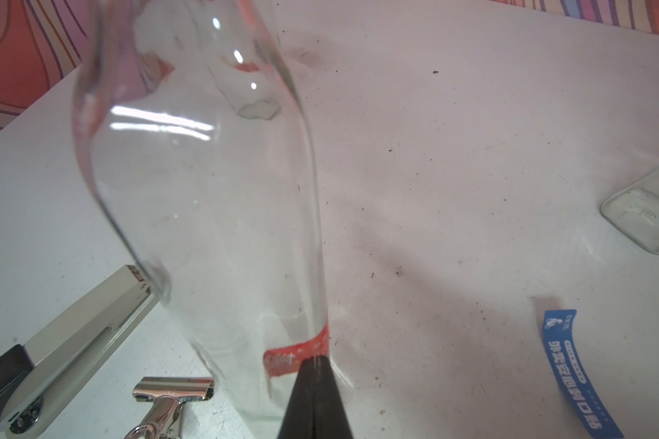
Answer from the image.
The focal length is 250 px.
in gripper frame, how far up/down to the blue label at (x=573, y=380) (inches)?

Down: 3.3 inches

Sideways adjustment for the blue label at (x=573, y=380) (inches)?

Right: 7.2 inches

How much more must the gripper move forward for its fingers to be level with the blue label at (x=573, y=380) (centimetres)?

About 5.5 centimetres

